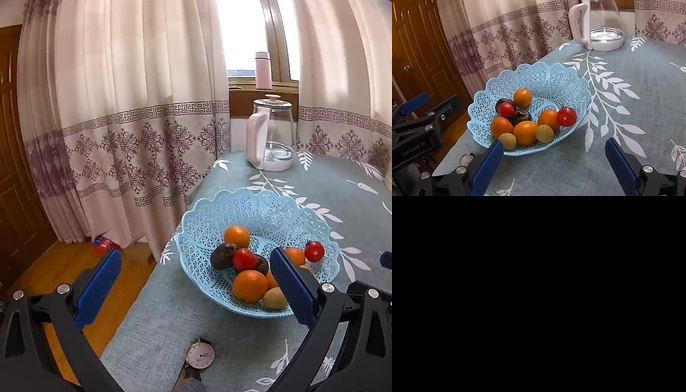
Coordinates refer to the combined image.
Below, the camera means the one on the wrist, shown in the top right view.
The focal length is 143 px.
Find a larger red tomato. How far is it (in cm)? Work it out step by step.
Pixel: (567, 116)
Endpoints: (556, 117), (577, 117)
Apparent size = 577 − 556 = 21 px
Real size ≈ 3.0 cm
Depth = focal length × real size ÷ apparent size = 143 × 3.0 ÷ 21 = 20.4 cm
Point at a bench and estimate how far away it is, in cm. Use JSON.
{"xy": [660, 133], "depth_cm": 18.0}
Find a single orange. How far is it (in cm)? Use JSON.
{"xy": [522, 97], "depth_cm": 27.0}
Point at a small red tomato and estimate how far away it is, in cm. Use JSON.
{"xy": [506, 110], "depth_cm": 22.7}
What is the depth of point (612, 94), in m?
0.272
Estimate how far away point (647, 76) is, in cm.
28.3
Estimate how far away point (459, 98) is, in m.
0.138
